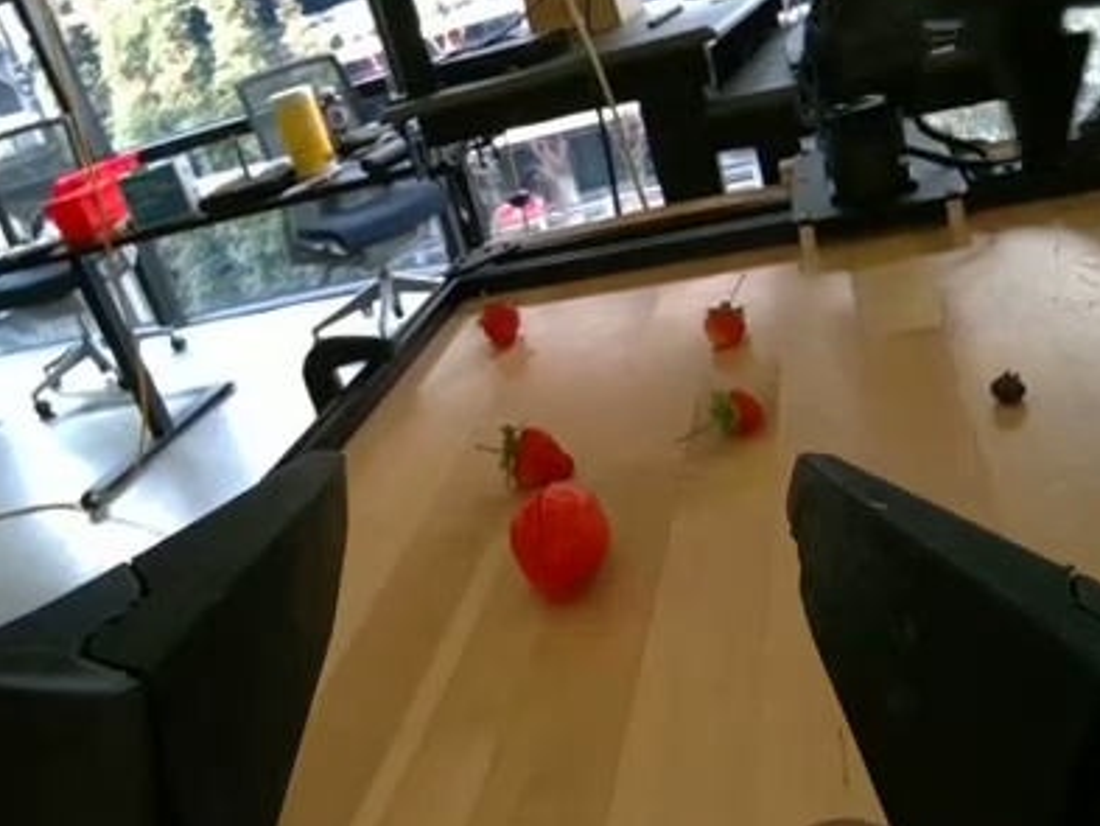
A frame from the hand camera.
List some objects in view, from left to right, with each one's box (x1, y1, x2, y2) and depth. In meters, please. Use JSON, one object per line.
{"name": "red plastic basket", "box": [48, 154, 140, 249], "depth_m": 2.305}
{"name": "office chair", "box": [238, 56, 448, 336], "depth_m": 2.929}
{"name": "yellow cup", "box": [269, 87, 336, 179], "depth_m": 2.118}
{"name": "red strawberry", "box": [479, 302, 521, 350], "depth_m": 0.724}
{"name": "red strawberry", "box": [501, 426, 577, 490], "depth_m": 0.497}
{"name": "red strawberry", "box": [509, 484, 610, 602], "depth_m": 0.402}
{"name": "red strawberry", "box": [680, 389, 767, 442], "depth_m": 0.492}
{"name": "red strawberry", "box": [703, 300, 747, 350], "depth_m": 0.605}

